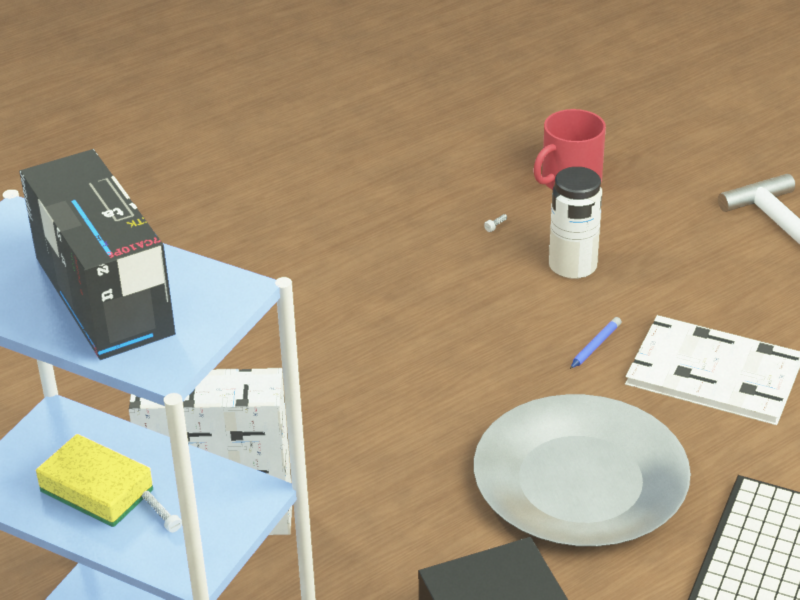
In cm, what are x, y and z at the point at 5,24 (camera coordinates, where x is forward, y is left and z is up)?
(274.4, 65.7, 45.9)

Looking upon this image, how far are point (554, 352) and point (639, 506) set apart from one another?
0.935 ft

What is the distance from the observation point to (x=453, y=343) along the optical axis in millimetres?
2078

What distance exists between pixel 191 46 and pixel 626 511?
1.212 m

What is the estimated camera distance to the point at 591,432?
1937mm

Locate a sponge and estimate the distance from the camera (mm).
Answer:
(94, 480), 1500 mm

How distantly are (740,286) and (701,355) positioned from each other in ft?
0.558

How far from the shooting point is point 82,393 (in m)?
2.016

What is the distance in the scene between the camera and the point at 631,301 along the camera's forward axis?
2.137 m

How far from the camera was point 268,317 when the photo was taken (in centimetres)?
212.5

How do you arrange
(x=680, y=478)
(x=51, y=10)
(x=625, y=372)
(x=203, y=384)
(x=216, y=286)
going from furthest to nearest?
(x=51, y=10) → (x=625, y=372) → (x=680, y=478) → (x=203, y=384) → (x=216, y=286)

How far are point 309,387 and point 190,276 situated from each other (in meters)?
0.644

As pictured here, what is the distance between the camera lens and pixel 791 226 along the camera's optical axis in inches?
87.58

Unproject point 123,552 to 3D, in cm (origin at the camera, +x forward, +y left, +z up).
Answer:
(146.9, 24.7, -22.5)

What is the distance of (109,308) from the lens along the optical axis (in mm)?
1280

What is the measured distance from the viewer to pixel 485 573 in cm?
168.3

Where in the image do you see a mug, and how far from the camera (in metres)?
(570, 144), 2.277 metres

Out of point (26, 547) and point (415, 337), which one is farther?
point (415, 337)

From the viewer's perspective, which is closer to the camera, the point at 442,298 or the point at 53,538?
the point at 53,538
